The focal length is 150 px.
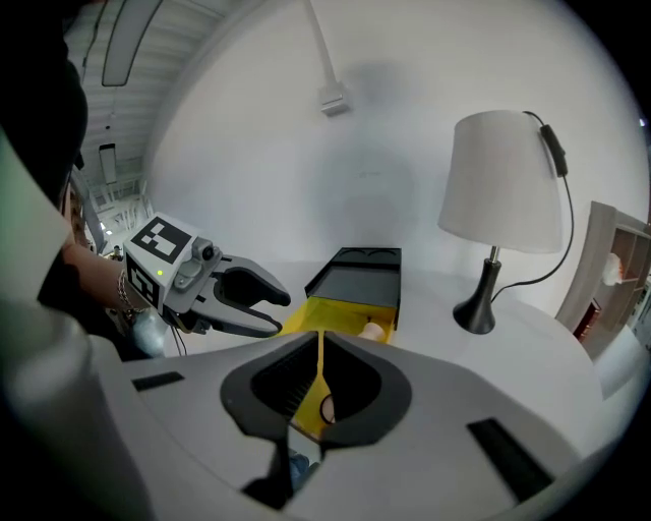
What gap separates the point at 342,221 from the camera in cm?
54.4

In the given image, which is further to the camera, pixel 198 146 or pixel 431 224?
pixel 198 146

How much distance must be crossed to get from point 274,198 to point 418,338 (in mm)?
687

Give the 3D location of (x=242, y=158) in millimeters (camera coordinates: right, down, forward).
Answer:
(-386, -469, 616)

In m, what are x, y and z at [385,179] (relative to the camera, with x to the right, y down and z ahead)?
(0.194, -0.236, 0.427)

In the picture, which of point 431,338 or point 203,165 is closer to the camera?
point 431,338

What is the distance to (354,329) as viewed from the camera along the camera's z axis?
11.67 inches

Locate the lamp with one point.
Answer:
[505,182]

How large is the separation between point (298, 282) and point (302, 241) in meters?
0.198

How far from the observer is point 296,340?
9.5 cm

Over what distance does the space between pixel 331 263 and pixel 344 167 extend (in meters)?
0.319

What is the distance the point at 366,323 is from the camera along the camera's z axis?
0.996ft

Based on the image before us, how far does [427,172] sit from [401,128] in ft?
0.498

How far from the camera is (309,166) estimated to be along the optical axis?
0.510 meters

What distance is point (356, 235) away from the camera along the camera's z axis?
540 mm

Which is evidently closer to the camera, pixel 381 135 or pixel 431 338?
pixel 431 338

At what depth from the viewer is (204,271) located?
16.0 centimetres

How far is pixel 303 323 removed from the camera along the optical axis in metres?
0.334
